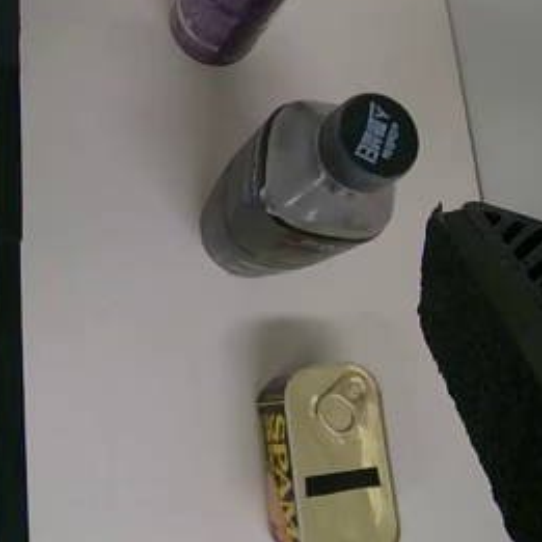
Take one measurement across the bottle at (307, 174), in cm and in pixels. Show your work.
Real size: about 7.9 cm
Opposite edges: (299, 101), (318, 260)
Size in pixels = sqrt((318 - 299)^2 + (260 - 101)^2) = 160 px
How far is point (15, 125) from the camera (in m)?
0.469
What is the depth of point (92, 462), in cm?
42.7
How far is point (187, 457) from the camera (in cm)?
44.2
